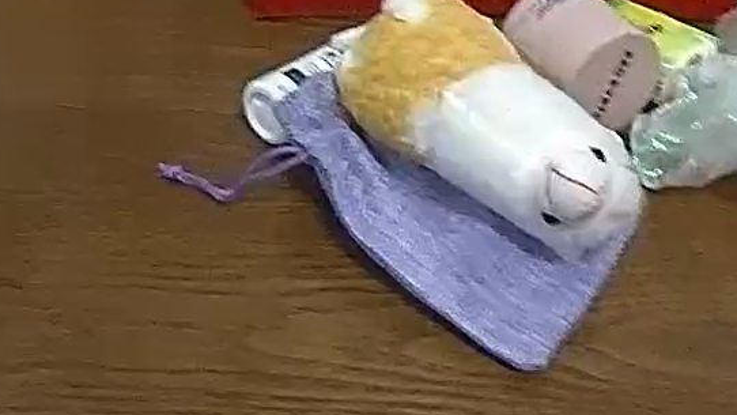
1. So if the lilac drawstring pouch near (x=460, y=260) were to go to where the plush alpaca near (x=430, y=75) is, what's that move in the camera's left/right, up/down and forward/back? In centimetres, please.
left: 1 centimeter / up: 7 centimeters / back: 1 centimeter
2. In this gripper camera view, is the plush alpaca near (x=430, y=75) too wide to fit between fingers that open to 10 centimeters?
no
